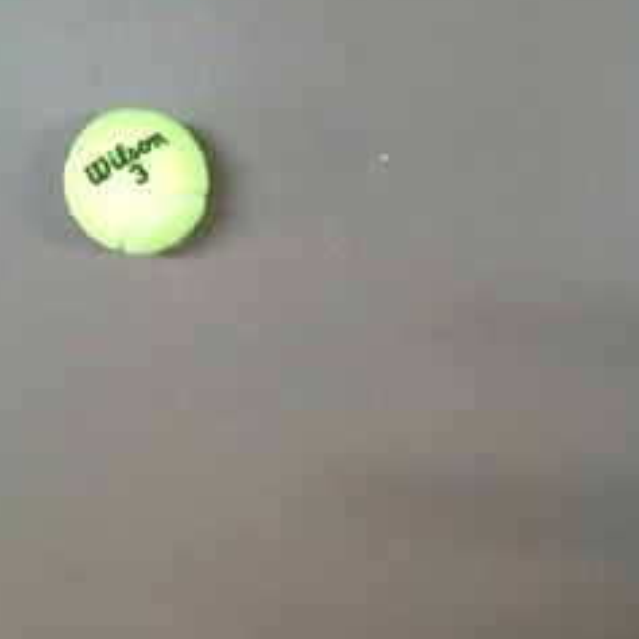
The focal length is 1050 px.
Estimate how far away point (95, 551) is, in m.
0.585
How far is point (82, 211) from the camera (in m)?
0.494
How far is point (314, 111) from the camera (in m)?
0.530
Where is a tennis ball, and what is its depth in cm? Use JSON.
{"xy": [133, 168], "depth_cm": 47.8}
